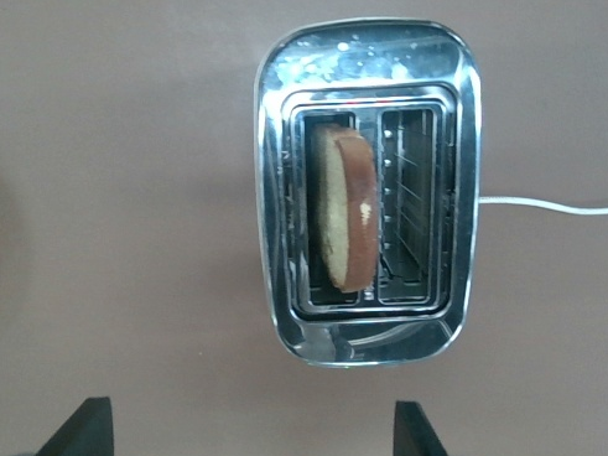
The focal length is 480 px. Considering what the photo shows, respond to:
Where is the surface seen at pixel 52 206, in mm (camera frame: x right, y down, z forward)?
(-278, -24, 521)

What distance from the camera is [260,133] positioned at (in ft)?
1.09

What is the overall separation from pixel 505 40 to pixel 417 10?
0.09 m

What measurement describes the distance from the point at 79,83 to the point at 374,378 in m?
0.47

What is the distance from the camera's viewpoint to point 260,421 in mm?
590

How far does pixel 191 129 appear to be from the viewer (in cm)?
50.2

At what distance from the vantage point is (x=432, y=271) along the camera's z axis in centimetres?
36.0

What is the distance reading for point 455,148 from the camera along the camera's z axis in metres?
0.33

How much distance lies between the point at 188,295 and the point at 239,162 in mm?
165

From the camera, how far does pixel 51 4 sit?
1.542ft

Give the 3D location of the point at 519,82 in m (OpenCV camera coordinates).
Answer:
(0.219, -0.148, 0.494)

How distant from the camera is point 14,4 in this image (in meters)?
0.47

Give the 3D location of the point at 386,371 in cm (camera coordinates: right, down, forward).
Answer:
(9.9, 17.2, 57.5)

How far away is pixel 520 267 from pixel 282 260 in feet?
1.06

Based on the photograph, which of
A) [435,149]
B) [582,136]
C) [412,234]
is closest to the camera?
[435,149]

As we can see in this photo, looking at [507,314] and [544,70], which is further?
[507,314]

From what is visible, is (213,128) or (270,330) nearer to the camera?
(213,128)

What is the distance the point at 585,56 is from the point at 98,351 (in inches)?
24.54

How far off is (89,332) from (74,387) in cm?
7.9

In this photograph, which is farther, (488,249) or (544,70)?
(488,249)

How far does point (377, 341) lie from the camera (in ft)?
1.21

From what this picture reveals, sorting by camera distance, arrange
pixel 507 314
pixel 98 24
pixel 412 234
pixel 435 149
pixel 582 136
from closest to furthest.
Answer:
1. pixel 435 149
2. pixel 412 234
3. pixel 98 24
4. pixel 582 136
5. pixel 507 314

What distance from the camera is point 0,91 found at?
490mm
